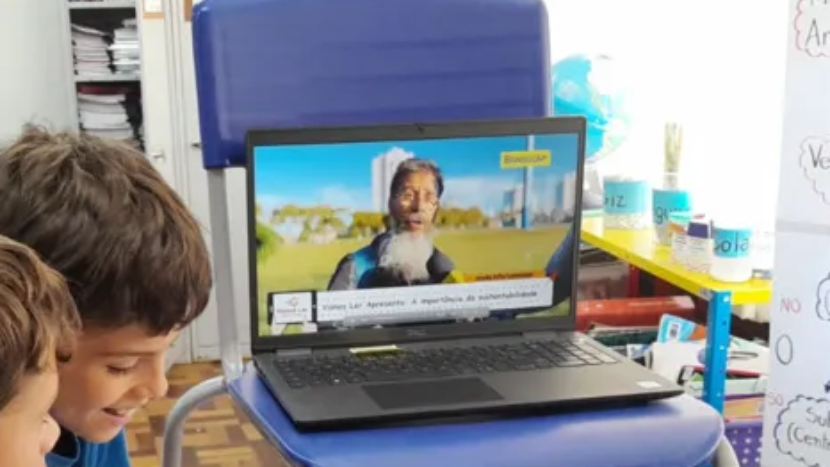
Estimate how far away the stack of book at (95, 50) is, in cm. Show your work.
Opposite edges: (90, 27), (90, 78)
Actual size ≈ 18.7 cm
Size in pixels = 78 - 27 = 51 px
Focal length ≈ 1150 px
Distance = focal length · actual size / size in pixels = 1150 · 18.7 / 51 = 421.7 cm
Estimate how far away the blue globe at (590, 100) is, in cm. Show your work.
Opposite edges: (591, 54), (591, 160)
Actual size ≈ 28.3 cm
Size in pixels = 160 - 54 = 106 px
Distance = focal length · actual size / size in pixels = 1150 · 28.3 / 106 = 307.0 cm
